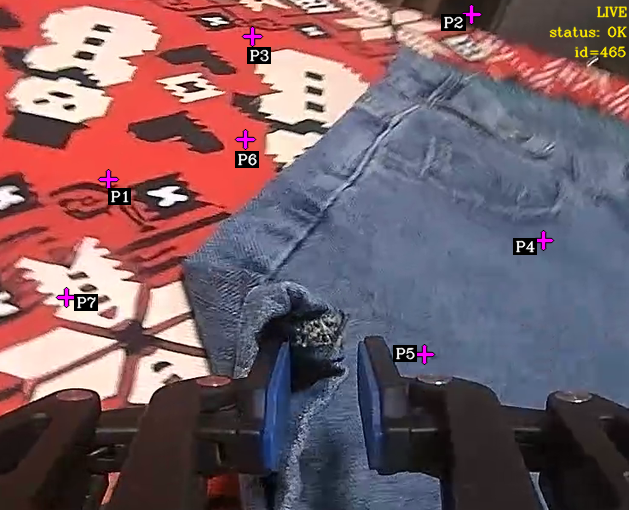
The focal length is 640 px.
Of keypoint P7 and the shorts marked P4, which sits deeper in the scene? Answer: the shorts marked P4
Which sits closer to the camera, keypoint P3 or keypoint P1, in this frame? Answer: keypoint P1
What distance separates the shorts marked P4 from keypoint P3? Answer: 219mm
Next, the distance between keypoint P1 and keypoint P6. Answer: 75mm
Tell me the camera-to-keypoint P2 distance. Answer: 1701mm
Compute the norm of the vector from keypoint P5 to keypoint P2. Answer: 1695mm
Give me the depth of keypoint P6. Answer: 303mm
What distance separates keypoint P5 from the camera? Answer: 226mm
